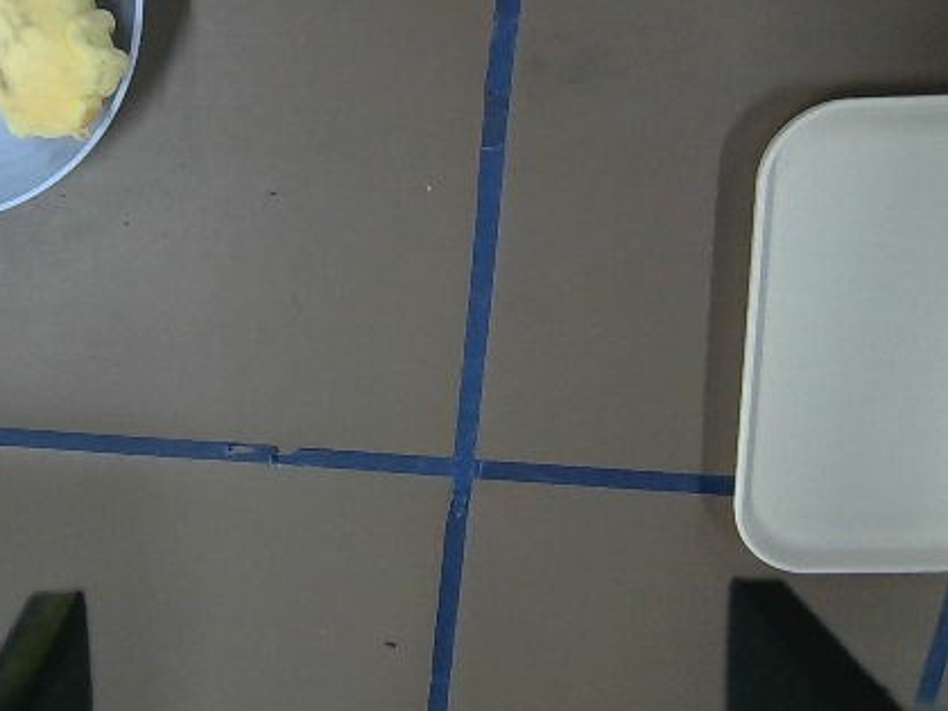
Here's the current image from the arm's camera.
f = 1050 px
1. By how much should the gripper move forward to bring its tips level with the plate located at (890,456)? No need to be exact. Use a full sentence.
Only counting the approach direction, the plate located at (890,456) is forward of the fingertip plane by 31 cm.
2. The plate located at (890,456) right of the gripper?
yes
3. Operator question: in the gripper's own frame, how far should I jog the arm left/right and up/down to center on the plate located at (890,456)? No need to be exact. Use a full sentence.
To center the plate located at (890,456) on the tool axis, the gripper moves 24 cm right and 8 cm down.
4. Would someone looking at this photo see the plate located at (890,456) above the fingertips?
Yes.
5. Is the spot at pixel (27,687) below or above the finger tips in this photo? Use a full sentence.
In the photo, the spot at pixel (27,687) is below the finger tips.
